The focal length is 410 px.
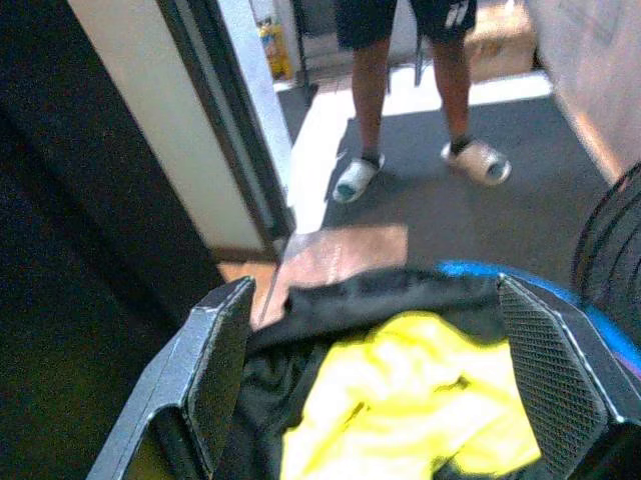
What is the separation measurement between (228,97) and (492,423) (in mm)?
929

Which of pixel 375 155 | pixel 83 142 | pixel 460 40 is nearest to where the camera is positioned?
pixel 83 142

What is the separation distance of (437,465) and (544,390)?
0.238 metres

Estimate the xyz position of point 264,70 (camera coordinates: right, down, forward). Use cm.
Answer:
(-16.4, -49.1, 115.9)

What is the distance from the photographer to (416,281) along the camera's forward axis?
1.194 ft

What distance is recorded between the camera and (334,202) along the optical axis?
137.4cm

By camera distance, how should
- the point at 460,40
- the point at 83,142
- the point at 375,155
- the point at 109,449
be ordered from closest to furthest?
the point at 109,449 → the point at 83,142 → the point at 460,40 → the point at 375,155

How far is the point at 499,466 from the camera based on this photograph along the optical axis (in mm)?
279

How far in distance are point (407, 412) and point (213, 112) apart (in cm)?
82.9

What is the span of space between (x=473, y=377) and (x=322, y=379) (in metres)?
0.111

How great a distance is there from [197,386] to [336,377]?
25.3 centimetres

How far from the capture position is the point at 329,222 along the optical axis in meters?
1.306

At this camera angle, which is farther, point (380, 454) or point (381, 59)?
point (381, 59)

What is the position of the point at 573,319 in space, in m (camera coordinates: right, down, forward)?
(0.052, 0.016, 0.084)

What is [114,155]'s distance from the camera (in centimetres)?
30.9

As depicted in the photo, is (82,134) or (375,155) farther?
(375,155)

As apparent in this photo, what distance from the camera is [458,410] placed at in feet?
0.938

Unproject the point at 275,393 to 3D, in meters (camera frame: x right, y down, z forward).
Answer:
(-0.037, 0.121, 0.326)

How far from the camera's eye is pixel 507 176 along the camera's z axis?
1283 mm

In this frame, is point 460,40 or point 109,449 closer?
point 109,449

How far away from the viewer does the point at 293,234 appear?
4.274 ft

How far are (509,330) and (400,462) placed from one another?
22.2 centimetres

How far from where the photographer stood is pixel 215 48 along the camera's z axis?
92.7 cm
